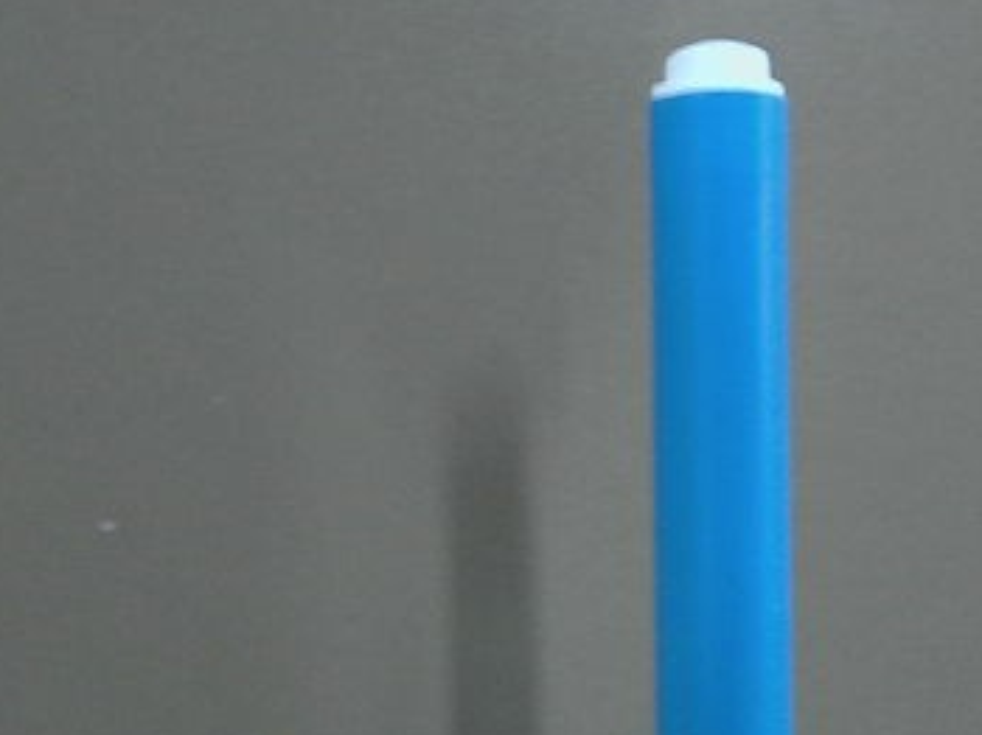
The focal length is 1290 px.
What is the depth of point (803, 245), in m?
0.255
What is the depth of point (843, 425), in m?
0.253
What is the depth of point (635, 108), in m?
0.253
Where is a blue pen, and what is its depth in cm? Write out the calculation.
Location: (716, 102)
Edge pixels: (657, 474), (786, 473)
Span in pixels = sqrt((786 - 657)^2 + (474 - 473)^2) = 129 px
Real span: about 1.3 cm
Distance from the camera = focal length * real span / span in pixels = 1290 * 1.3 / 129 = 13.0 cm
